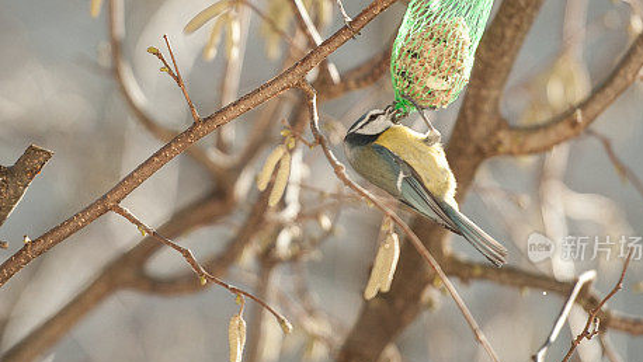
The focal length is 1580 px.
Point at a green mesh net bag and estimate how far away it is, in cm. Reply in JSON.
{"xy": [447, 27], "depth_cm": 97.3}
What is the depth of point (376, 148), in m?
0.954
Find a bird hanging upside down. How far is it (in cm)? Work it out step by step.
Position in the image: (413, 174)
Edge pixels: (357, 119), (504, 260)
Size in pixels = √((504 - 357)² + (260 - 119)²) = 204 px
Actual size ≈ 12.3 cm
Distance = focal length × actual size / size in pixels = 1580 × 12.3 / 204 = 95.3 cm
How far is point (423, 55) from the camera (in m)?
0.967
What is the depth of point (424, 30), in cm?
97.7
